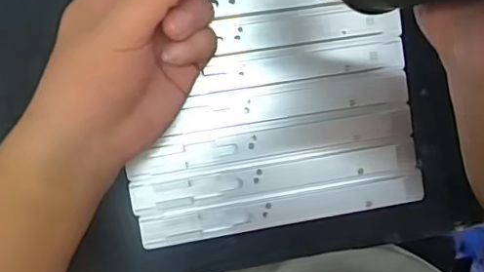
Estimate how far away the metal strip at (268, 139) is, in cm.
39.8
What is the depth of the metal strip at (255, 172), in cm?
40.1
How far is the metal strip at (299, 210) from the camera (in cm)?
40.4
